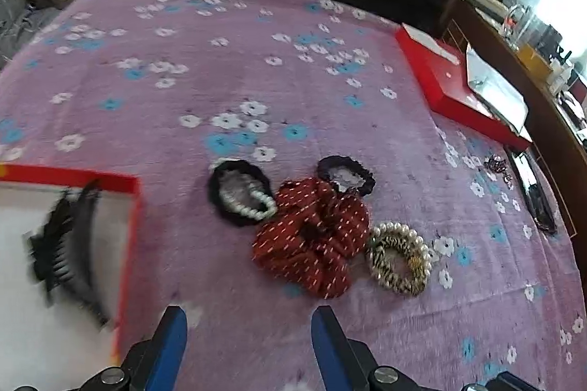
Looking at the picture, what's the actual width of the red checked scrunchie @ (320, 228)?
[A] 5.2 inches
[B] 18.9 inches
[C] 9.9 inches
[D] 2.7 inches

[D] 2.7 inches

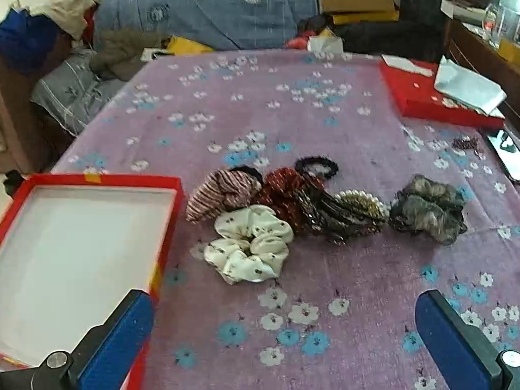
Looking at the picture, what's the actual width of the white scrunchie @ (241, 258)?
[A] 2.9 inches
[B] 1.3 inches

[A] 2.9 inches

